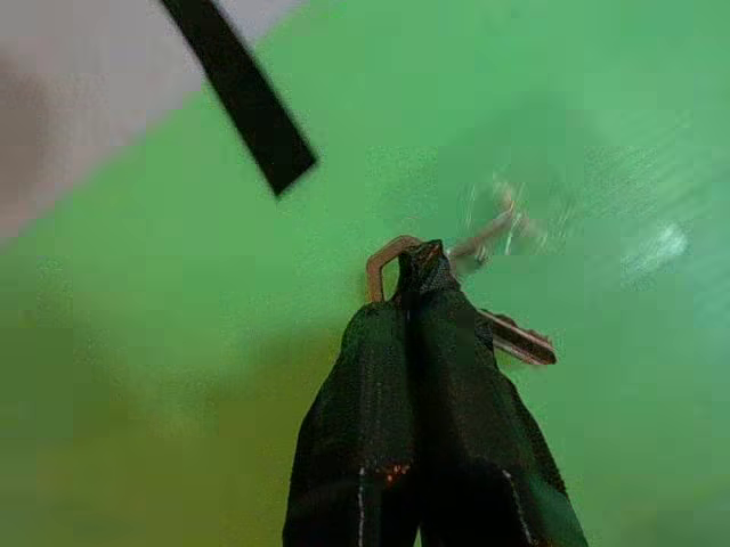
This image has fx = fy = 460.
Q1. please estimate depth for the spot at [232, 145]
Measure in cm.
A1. 14.2 centimeters

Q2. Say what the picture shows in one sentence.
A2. A dark two-fingered gripper reaches in from the bottom edge towards some small metallic items, with a black strip at the upper left.

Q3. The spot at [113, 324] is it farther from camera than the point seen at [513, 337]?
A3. yes

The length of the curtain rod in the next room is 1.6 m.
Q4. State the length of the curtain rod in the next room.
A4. 1.6 m

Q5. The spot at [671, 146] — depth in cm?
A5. 10.9 centimeters

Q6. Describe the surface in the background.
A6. It is a smooth, slightly shiny green surface, with a pale greyish area at the upper left.

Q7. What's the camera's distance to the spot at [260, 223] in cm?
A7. 13.5 centimeters

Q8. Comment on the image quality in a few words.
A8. Soft and blurry, with smeared detail.

